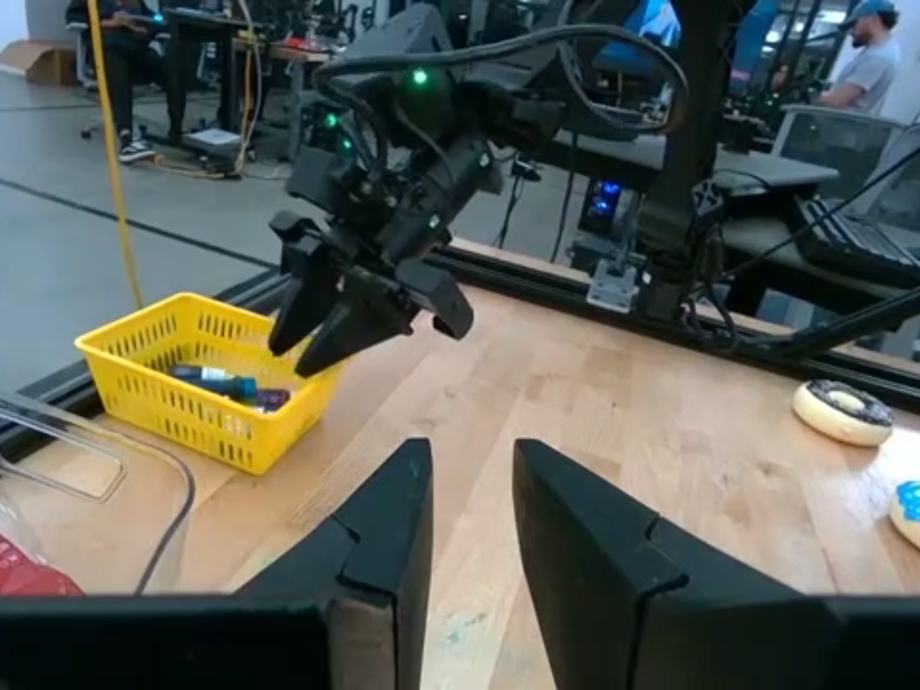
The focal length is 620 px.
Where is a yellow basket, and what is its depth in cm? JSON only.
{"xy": [198, 332], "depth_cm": 48.8}
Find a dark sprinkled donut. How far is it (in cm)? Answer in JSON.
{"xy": [871, 413], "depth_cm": 56.9}
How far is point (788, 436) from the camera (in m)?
0.561
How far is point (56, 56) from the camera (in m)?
5.167
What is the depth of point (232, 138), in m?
4.216
